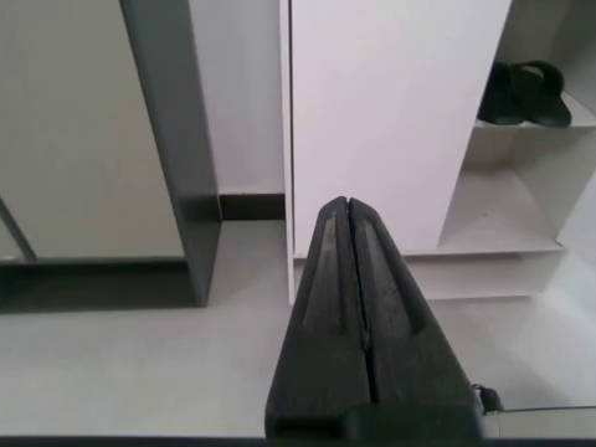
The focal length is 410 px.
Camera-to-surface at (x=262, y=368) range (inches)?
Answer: 32.1 inches
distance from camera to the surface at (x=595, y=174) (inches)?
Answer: 28.4 inches
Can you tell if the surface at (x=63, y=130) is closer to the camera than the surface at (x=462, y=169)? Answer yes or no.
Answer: yes
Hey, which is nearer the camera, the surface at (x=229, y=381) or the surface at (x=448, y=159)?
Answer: the surface at (x=448, y=159)
